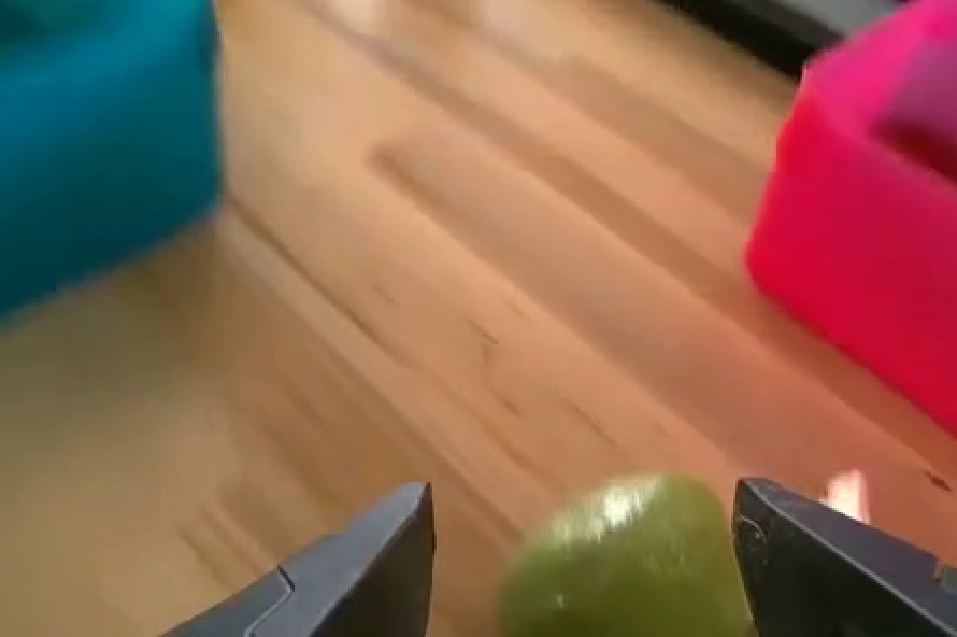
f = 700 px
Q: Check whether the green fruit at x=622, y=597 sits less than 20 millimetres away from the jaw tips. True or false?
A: false
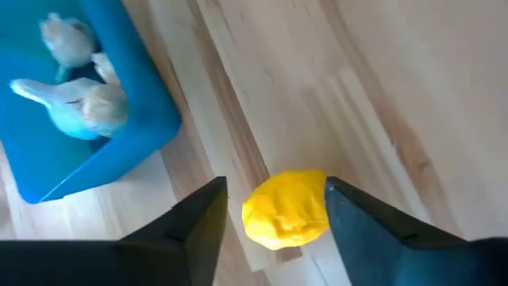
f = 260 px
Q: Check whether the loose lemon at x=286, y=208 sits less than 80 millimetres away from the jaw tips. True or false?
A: true
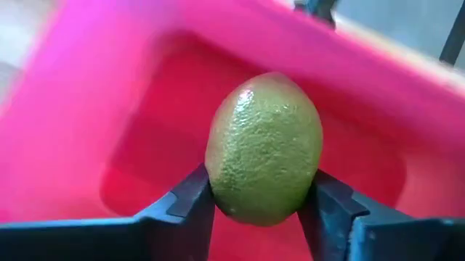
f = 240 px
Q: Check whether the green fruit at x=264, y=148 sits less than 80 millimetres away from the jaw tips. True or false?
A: true
